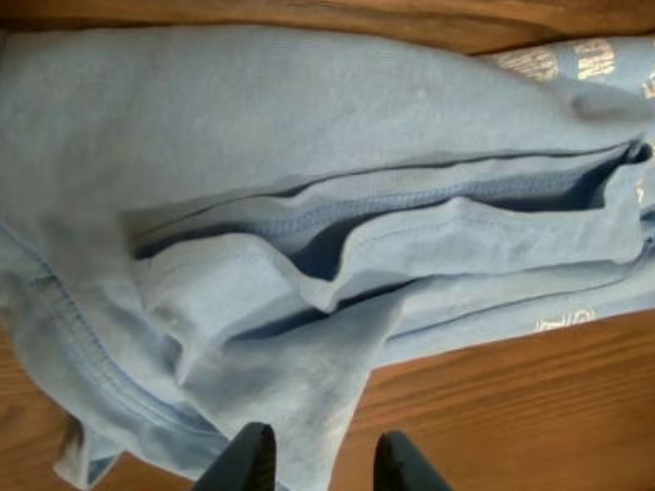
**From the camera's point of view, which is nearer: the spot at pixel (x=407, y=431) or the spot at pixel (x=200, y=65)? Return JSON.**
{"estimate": "spot at pixel (x=200, y=65)"}

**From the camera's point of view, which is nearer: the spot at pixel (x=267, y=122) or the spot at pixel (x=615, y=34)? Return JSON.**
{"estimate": "spot at pixel (x=267, y=122)"}

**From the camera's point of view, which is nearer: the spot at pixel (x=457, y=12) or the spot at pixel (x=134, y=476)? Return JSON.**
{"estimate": "spot at pixel (x=457, y=12)"}

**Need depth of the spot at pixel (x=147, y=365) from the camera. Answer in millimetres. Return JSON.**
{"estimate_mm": 183}

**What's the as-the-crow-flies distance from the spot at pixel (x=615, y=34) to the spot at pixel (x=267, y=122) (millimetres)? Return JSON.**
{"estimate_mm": 132}

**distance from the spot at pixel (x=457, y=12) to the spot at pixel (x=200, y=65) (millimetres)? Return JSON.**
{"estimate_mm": 85}

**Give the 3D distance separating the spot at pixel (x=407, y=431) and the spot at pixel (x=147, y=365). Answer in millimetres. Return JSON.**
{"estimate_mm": 172}

